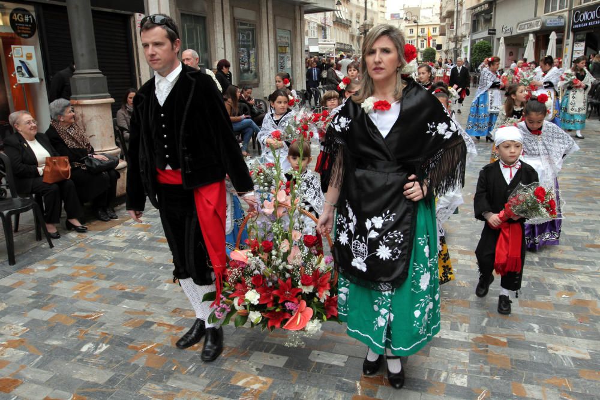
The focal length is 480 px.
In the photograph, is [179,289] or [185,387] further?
[179,289]

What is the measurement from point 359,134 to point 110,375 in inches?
86.2

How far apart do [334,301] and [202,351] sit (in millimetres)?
984

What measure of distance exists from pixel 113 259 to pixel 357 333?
3.15m

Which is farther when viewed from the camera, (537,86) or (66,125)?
(537,86)

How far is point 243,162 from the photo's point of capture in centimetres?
311

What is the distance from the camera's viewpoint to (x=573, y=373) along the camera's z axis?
297 centimetres

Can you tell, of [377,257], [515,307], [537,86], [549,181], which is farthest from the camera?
[537,86]

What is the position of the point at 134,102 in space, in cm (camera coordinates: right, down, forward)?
(-108, -64, 313)

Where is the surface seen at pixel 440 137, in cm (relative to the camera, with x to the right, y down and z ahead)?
(77, -34, 262)

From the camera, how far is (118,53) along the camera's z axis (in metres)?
11.0

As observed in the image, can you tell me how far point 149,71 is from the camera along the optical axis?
11.8 metres

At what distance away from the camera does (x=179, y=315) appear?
383cm

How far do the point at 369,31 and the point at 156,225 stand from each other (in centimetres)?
425

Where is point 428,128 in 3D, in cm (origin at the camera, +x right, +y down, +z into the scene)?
(69, -39, 259)

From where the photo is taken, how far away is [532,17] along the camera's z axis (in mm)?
33375

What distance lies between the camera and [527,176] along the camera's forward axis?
387cm

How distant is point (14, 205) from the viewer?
500 cm

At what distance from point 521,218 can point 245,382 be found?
2.40m

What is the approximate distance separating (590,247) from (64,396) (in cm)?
501

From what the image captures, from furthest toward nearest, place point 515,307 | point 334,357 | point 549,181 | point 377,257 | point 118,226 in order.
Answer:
point 118,226 > point 549,181 > point 515,307 > point 334,357 > point 377,257

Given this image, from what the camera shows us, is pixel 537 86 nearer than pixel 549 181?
No

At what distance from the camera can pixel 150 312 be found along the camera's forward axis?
389 cm
